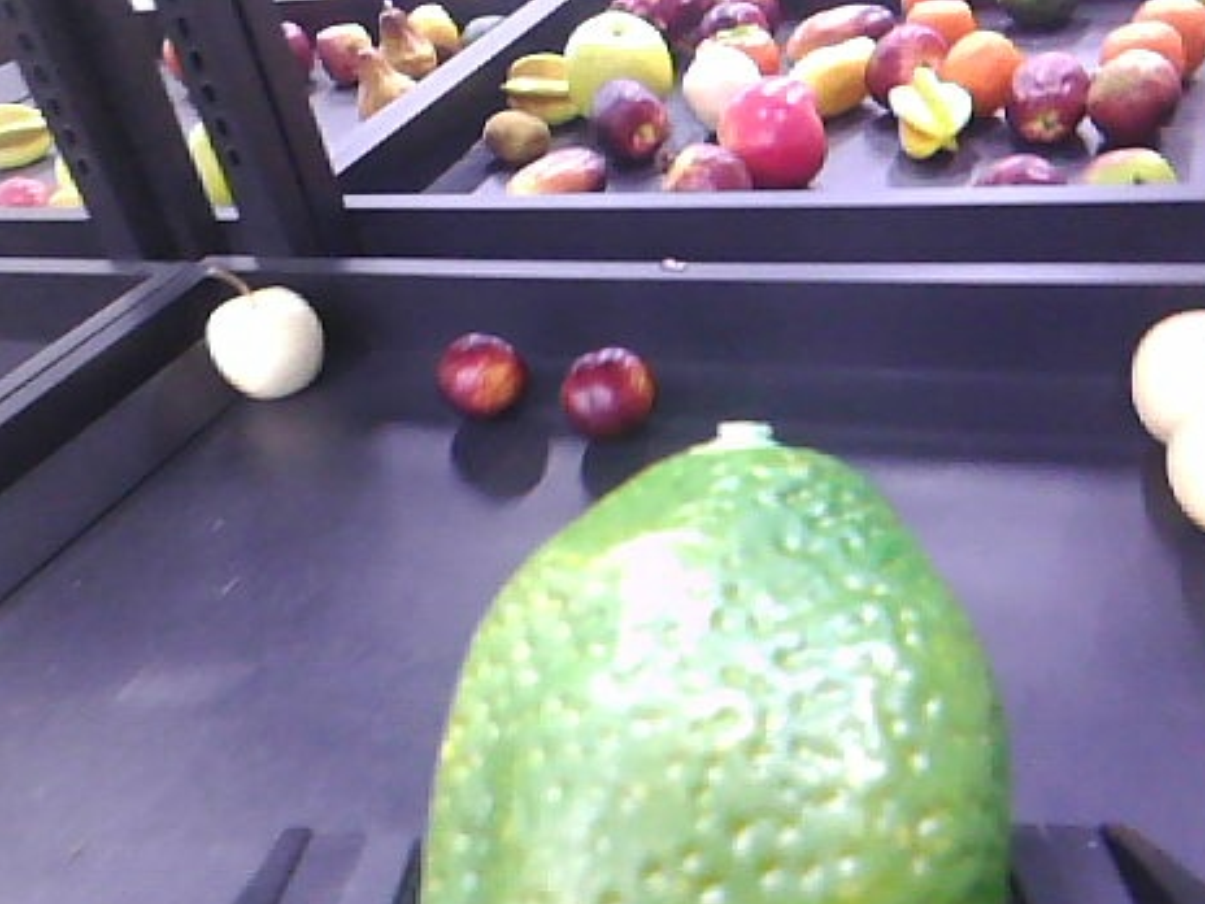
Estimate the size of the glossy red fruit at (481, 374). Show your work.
Actual size ≈ 5.8 cm
Opposite edges: (451, 343), (511, 404)
Size in pixels = sqrt((511 - 451)^2 + (404 - 343)^2) = 86 px
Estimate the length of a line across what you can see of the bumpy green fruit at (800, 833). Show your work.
Actual size ≈ 5.0 cm
Opposite edges: (429, 833), (1006, 833)
Size in pixels = 1006 - 429 = 577 px
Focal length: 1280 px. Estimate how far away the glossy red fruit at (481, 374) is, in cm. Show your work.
Depth = focal length * actual size / size in pixels = 1280 * 5.8 / 86 = 86.3 cm
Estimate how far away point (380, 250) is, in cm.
110.1
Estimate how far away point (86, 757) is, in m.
0.687
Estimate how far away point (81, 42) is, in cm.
99.5
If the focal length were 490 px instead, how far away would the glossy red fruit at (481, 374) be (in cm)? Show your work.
Depth = focal length * actual size / size in pixels = 490 * 5.8 / 86 = 33.0 cm
